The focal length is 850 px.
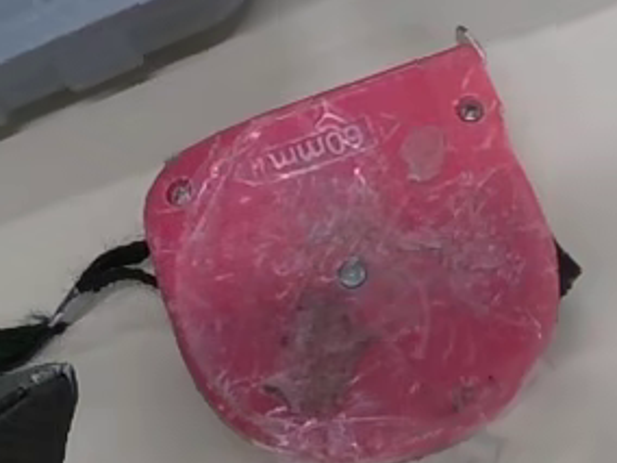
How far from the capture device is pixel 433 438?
118 millimetres

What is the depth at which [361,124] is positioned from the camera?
0.436 feet

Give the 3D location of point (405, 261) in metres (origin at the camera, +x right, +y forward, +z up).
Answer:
(0.014, 0.126, -0.005)

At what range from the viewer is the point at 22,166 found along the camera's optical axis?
15.1 cm

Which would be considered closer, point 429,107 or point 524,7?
point 429,107

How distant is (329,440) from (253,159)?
0.044 m

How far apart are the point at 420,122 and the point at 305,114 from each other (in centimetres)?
1.8

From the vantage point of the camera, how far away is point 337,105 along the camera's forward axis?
134mm

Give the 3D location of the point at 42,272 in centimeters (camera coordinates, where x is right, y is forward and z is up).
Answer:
(-4.5, 14.4, -0.7)

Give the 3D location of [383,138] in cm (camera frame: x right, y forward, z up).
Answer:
(1.1, 13.2, 1.4)

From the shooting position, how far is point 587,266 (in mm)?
141

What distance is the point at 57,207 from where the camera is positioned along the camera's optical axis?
148 millimetres

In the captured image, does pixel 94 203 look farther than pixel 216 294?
Yes

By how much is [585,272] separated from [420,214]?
0.107ft

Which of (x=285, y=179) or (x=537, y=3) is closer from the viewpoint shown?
(x=285, y=179)

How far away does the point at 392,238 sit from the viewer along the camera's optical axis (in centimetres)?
12.7

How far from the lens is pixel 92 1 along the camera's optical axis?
0.440 ft

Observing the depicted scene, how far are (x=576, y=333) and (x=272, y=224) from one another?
0.052m

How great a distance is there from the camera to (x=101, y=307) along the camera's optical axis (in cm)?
14.2

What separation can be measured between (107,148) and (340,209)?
47 mm

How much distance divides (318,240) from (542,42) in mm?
56
